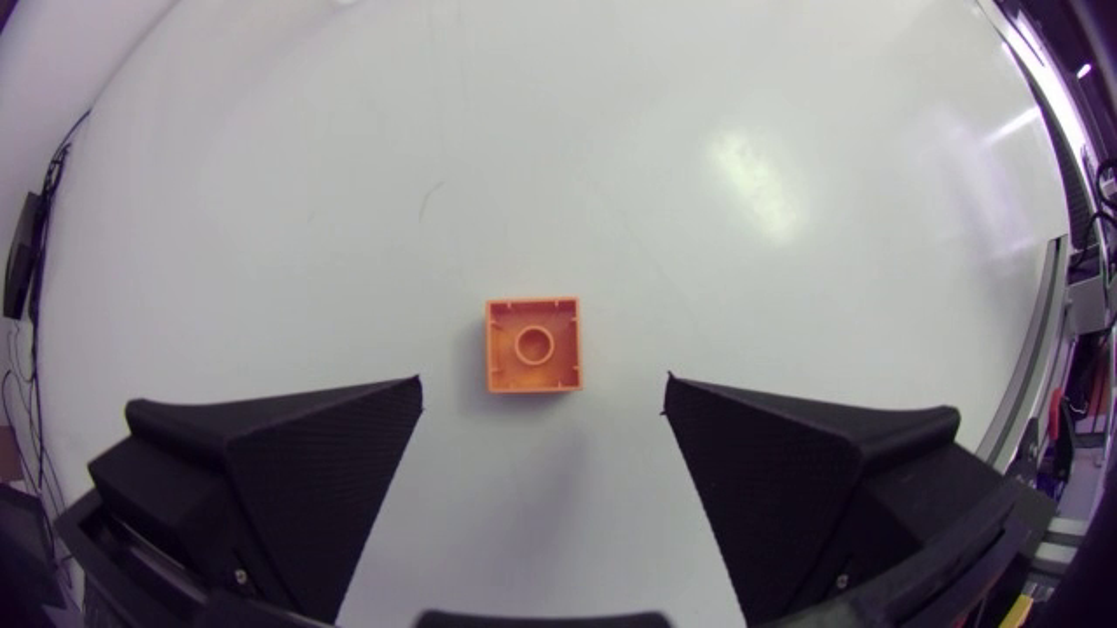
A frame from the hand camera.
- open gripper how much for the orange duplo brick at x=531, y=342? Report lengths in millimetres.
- ~32 millimetres
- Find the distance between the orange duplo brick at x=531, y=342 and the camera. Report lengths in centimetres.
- ~13.3 centimetres
